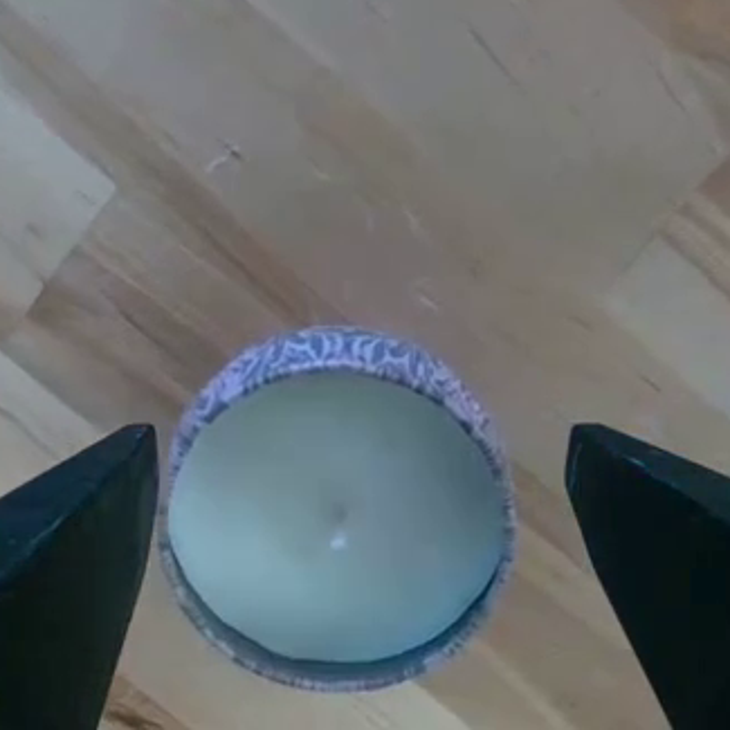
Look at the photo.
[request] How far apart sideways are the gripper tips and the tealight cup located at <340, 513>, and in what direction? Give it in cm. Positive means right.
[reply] -0.6
